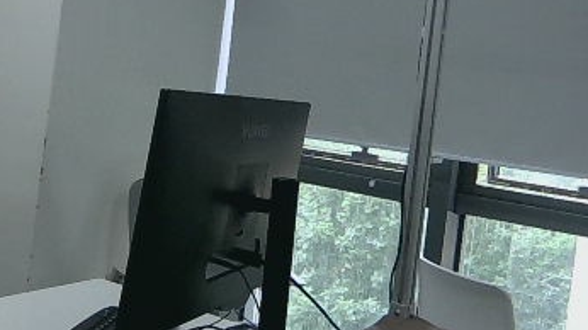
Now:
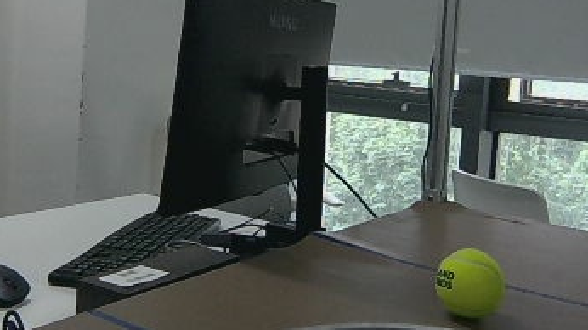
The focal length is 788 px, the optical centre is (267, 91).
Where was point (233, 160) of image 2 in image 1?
[196, 273]
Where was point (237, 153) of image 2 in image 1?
[200, 266]
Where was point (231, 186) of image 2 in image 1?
[192, 301]
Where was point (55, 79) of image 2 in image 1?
[15, 143]
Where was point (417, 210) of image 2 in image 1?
[383, 328]
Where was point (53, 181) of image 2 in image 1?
[6, 248]
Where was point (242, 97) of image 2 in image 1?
[209, 208]
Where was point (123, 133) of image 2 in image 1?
[82, 201]
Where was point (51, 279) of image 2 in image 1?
out of view
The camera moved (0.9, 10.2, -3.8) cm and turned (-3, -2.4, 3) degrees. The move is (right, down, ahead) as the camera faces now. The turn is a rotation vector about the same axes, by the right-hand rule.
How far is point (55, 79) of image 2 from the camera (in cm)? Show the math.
Same point in image 1: (15, 143)
Lens distortion: small
With the camera's turn undone = (15, 143) rotated by (3, 2.4, -3) degrees = (53, 113)
Disparity in y = 113 − 79 = 34 px
Pixels from centre = 113 − 91 = 22 px
Depth = (focal length × move down − pixels from centre × move ahead) / disparity = (788 × 10.2 − 22 × (-3.8)) / 34 = (8037.6 − (-83.6)) / 34 = 8121.2 / 34 = 238.9 cm
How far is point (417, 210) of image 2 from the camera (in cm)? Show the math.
Same point in image 1: (383, 328)
Lens distortion: small
With the camera's turn undone = (383, 328) rotated by (3, 2.4, -3) degrees = (426, 278)
Disparity in y = 278 − 210 = 68 px
Pixels from centre = 278 − 91 = 187 px
Depth = (focal length × move down − pixels from centre × move ahead) / disparity = (788 × 10.2 − 187 × (-3.8)) / 68 = (8037.6 − (-710.6)) / 68 = 8748.2 / 68 = 128.7 cm
